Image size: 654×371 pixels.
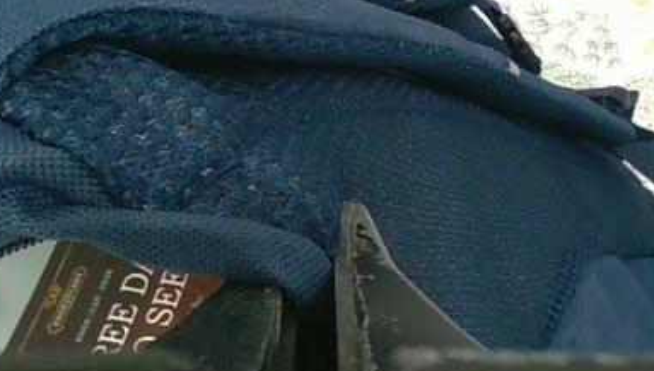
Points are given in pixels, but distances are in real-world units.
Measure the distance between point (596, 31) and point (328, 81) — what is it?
44.0cm

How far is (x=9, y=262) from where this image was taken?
0.393 metres

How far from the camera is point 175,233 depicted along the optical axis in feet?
0.326

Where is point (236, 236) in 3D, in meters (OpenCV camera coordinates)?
(-0.012, 0.007, 0.102)

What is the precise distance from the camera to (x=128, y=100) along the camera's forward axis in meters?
0.105

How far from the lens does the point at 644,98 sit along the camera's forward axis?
51.3cm

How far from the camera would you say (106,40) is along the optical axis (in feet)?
0.364

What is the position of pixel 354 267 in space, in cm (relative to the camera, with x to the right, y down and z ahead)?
(0.4, 1.2, 10.7)

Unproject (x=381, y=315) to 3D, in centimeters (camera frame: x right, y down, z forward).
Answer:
(0.6, 1.5, 9.0)

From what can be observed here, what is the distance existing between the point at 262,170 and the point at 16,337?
0.307 m

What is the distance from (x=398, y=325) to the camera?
0.284 ft

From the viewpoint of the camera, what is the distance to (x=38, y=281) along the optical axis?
388 millimetres

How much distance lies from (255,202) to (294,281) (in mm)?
15

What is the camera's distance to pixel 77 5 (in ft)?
0.348

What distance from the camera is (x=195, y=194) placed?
0.105 metres
